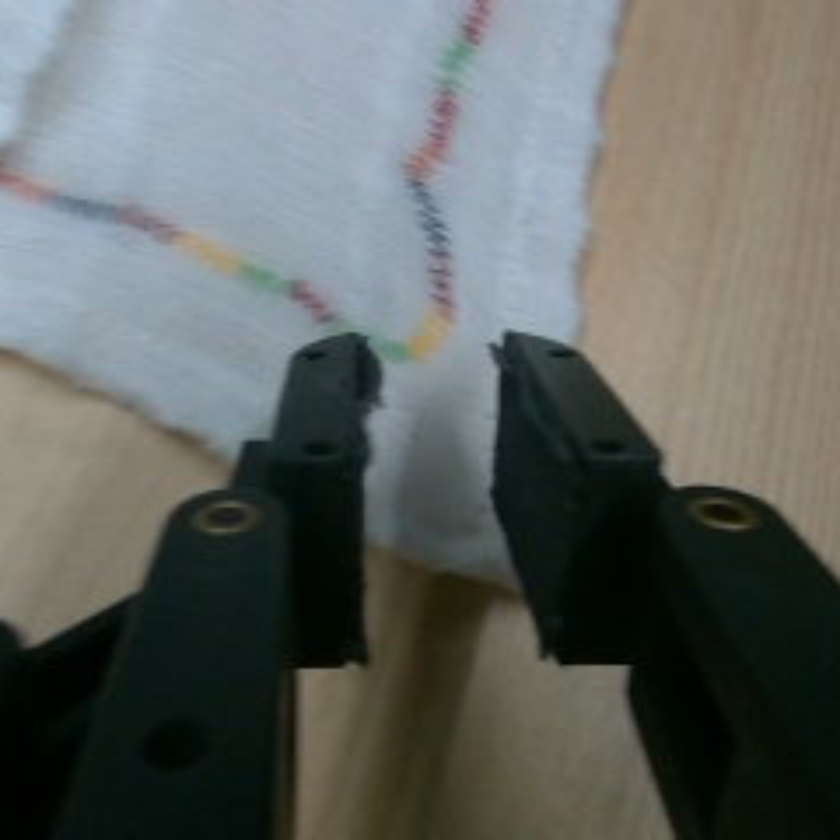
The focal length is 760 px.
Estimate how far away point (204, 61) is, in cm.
13.5
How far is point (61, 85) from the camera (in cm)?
13.7
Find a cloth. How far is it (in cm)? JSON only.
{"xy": [292, 173], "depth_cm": 13.0}
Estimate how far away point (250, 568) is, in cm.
6.7
